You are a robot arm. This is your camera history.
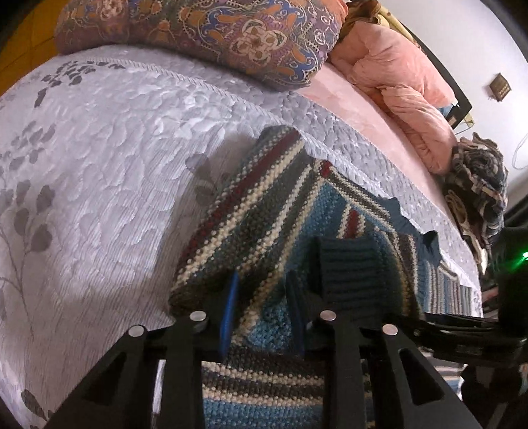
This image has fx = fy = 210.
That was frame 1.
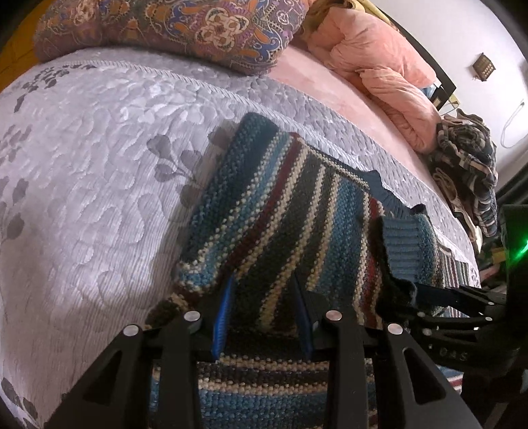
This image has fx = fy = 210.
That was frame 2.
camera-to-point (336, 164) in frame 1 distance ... 25.7 centimetres.
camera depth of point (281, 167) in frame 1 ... 17.2 centimetres.
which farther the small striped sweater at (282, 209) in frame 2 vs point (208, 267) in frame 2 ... The small striped sweater at (282, 209) in frame 2.
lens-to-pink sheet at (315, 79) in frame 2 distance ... 45.3 centimetres.
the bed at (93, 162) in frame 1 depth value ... 12.6 centimetres.
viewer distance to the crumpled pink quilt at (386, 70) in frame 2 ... 51.6 centimetres.
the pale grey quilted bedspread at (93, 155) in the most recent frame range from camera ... 12.4 centimetres.
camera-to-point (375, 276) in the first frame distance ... 15.0 centimetres.
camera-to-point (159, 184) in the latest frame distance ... 14.2 centimetres.
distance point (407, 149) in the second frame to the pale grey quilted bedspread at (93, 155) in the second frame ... 73.2 centimetres.
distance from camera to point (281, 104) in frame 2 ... 27.3 centimetres.
